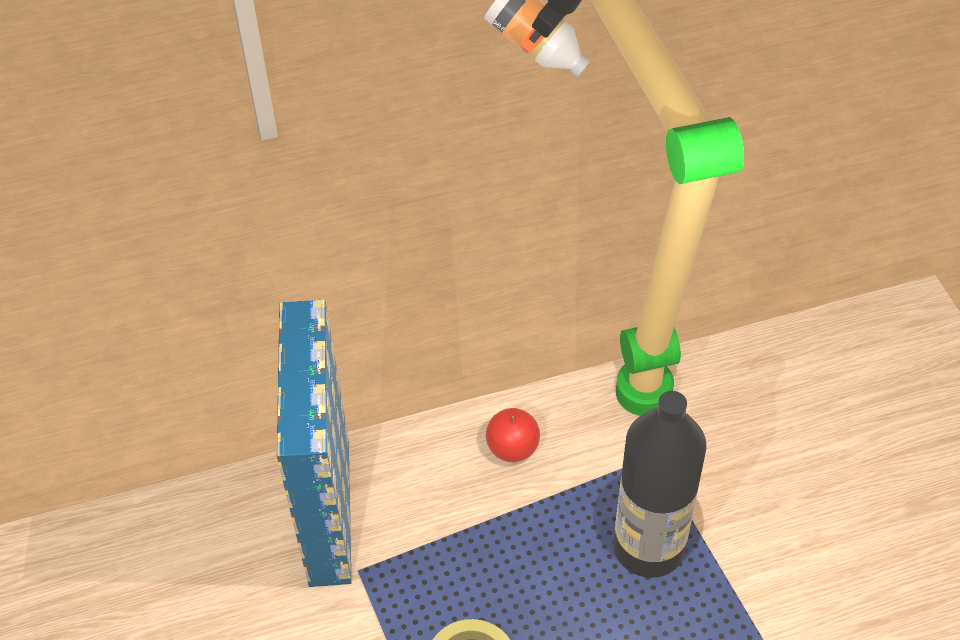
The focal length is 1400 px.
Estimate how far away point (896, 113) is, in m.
3.381
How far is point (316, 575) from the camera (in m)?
1.673
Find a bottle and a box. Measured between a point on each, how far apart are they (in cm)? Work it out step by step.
Bottle: pixel (658, 488), depth: about 153.0 cm
Box: pixel (314, 442), depth: about 146.9 cm
Offset across the image: about 37.2 cm
Depth offset = 153.0 - 146.9 = 6.1 cm
Total distance = sqrt(offset across the image^2 + depth offset^2) = sqrt(37.2^2 + 6.1^2) = 37.7 cm
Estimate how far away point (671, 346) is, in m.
1.752
